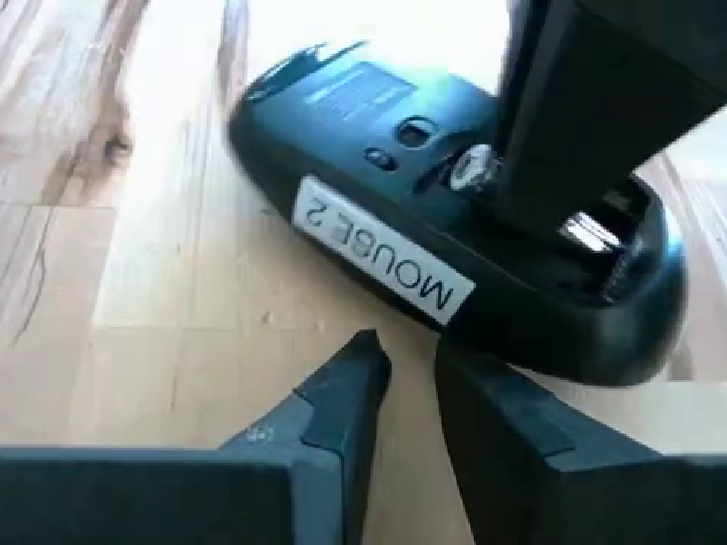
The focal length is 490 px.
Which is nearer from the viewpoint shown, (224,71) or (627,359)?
(627,359)

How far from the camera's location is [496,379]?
0.268 ft

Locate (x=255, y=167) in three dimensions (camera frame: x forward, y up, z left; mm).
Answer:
(107, 23, 24)

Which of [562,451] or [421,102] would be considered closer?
[562,451]

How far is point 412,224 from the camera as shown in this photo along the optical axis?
0.093m

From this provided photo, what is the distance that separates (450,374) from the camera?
9.4 cm

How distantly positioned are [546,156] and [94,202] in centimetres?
10.0

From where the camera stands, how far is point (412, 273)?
9.7cm

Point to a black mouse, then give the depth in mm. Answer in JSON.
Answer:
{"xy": [450, 280], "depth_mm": 94}

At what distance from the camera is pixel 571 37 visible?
6.5 cm

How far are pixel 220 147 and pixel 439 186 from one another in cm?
6.5

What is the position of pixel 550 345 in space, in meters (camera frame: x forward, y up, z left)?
(0.093, -0.014, -0.035)

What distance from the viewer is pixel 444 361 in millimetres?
98

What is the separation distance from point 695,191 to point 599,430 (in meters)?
0.131

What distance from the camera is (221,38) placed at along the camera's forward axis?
0.156 meters

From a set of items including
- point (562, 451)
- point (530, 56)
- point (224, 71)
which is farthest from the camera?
point (224, 71)

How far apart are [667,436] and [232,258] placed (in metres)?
0.107

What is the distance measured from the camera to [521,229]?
0.303 feet
